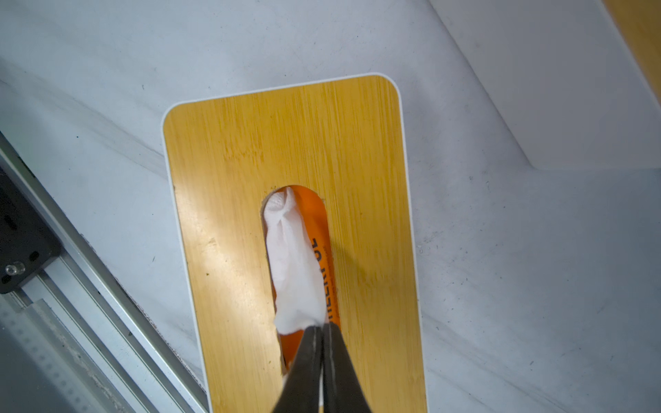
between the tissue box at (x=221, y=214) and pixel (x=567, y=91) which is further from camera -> pixel (x=567, y=91)
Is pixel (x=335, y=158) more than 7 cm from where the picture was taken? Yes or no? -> Yes
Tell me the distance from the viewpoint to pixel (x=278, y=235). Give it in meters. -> 0.118
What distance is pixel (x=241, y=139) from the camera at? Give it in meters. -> 0.123
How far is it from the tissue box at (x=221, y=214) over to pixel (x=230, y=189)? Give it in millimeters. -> 14
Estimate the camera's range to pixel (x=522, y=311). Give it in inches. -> 9.1
